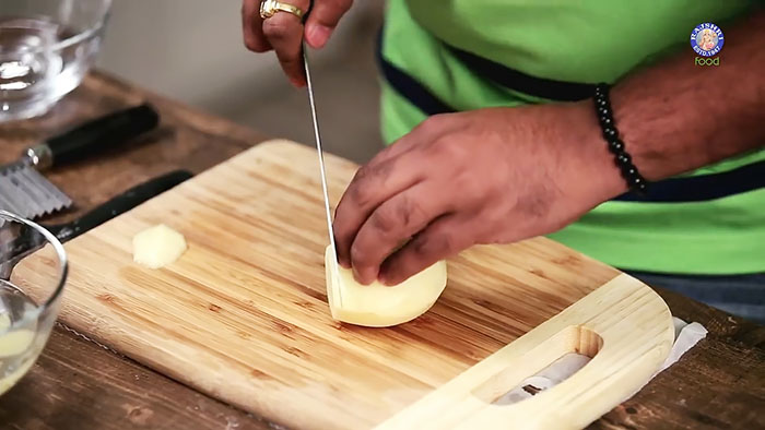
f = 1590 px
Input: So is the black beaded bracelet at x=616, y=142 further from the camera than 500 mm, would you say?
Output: Yes
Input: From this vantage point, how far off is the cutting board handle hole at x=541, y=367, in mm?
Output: 934
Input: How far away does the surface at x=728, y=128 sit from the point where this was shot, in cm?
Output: 91
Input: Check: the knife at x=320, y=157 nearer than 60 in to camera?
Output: Yes
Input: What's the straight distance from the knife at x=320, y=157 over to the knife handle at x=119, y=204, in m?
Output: 0.16
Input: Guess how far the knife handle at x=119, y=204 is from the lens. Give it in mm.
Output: 1070
